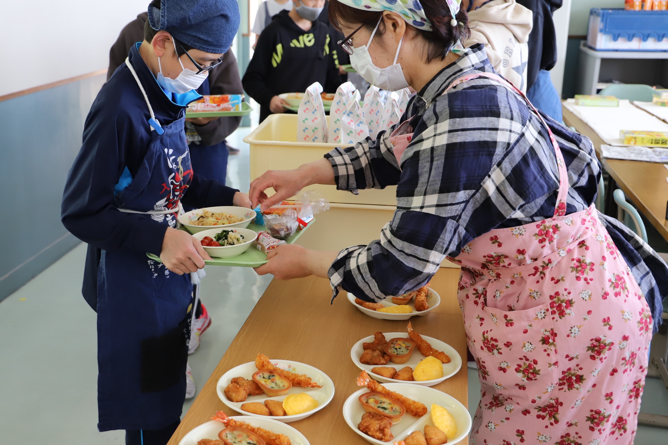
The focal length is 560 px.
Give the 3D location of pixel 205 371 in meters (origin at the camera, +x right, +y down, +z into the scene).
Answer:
(-0.59, 0.68, 2.56)

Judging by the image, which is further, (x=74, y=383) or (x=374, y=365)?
(x=74, y=383)

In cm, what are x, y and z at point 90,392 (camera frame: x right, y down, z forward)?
(-105, 73, 239)

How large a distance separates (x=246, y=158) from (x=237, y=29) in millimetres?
4777

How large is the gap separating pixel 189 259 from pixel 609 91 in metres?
4.70

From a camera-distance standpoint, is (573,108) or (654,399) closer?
(654,399)

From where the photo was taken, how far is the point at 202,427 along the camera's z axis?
101 cm

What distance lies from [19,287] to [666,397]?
3.42 meters

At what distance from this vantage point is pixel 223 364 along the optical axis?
125 cm

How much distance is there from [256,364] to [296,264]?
0.77 ft

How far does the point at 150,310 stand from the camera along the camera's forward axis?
1462 mm

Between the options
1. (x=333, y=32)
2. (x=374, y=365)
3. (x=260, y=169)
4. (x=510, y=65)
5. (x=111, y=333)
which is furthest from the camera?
(x=333, y=32)

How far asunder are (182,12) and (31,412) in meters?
1.80

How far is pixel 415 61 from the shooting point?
1107mm

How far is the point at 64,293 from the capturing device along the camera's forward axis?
3234 mm

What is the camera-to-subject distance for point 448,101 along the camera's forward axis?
100cm

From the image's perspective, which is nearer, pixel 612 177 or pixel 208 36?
pixel 208 36

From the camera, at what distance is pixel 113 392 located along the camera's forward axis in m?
1.46

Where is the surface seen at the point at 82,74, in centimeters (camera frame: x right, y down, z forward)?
(-176, -103, 390)

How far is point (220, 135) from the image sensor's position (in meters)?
2.80

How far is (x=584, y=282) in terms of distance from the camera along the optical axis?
3.64 ft

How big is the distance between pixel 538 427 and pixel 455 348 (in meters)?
0.25

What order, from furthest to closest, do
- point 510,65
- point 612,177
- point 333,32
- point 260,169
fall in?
point 333,32 > point 612,177 > point 510,65 > point 260,169
